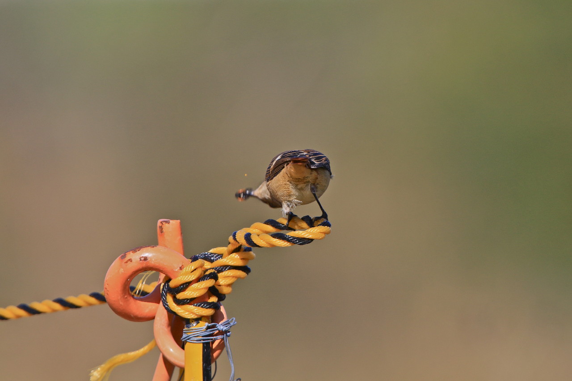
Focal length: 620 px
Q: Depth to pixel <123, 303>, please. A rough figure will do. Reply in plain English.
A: Roughly 45 centimeters from the viewpoint.
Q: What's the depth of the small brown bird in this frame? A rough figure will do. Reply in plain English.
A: I'd estimate 51 centimeters.
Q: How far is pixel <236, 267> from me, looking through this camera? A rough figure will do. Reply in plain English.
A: About 46 centimeters from the camera.
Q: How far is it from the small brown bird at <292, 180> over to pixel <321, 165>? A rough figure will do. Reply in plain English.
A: Close to 3 centimeters.
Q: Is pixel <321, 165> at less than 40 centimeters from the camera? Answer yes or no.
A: No.
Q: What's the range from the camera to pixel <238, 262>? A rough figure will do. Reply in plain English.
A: It's about 46 centimeters away.
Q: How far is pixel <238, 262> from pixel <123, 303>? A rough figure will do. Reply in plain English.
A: roughly 9 centimeters
